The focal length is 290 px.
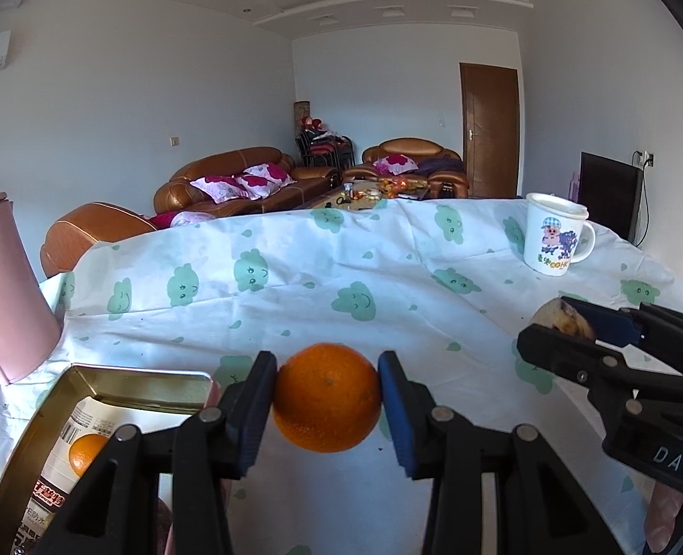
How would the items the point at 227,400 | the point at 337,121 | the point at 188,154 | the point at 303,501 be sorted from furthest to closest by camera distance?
the point at 337,121 → the point at 188,154 → the point at 303,501 → the point at 227,400

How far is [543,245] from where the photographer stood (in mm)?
325

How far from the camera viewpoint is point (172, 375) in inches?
6.11

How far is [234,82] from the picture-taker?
284.6cm

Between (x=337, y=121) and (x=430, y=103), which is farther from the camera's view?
(x=337, y=121)

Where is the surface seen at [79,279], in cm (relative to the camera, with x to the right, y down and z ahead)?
(-38.0, -0.1, 29.6)

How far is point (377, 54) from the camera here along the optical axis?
3.44 meters

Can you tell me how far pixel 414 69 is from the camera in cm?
339.3

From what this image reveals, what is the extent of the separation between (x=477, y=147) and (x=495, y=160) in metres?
0.32

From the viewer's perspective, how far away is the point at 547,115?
8.245ft

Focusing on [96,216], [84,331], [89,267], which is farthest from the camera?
[96,216]

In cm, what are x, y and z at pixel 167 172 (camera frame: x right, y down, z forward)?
(-165.5, -102.4, 231.7)

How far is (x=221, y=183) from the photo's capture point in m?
2.24

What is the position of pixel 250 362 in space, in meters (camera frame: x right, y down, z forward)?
(-0.072, 0.068, 0.217)

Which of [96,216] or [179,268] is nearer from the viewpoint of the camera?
[179,268]

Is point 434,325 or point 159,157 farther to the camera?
point 159,157

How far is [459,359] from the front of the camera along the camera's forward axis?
0.22 metres

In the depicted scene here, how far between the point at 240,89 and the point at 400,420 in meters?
3.98

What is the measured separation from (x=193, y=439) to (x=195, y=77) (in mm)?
3477

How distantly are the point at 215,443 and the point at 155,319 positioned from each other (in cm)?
28.5

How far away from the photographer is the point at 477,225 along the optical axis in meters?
0.41

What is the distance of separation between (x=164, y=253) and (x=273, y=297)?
6.98 inches

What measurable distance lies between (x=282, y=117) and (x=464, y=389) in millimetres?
4584
